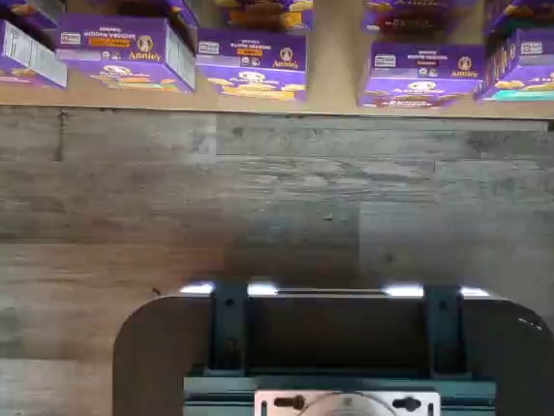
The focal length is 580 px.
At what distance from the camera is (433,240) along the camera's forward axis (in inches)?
38.97

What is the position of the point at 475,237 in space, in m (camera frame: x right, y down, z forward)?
(0.337, 0.049, 0.985)

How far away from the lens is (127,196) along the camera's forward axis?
1.026 meters

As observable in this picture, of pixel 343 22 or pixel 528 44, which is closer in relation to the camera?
pixel 528 44

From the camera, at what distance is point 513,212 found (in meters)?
0.981

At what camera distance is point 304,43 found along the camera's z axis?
0.729 m

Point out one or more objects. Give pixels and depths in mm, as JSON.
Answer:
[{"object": "purple boxes", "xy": [252, 63], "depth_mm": 733}]

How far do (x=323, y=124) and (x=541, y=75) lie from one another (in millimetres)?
363

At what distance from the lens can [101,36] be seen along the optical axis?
74.3cm

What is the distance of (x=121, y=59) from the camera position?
0.745 meters

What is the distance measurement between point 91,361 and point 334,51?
66.7 centimetres

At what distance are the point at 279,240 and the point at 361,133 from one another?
0.233m

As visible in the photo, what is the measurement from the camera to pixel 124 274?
3.370ft

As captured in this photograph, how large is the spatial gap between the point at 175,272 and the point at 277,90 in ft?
1.229

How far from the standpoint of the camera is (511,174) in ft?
3.220

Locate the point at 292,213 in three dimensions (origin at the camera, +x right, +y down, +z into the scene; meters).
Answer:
(0.028, 0.010, 1.005)

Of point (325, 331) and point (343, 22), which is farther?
point (343, 22)

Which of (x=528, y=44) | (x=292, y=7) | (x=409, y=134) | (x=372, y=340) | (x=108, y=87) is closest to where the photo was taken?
(x=372, y=340)
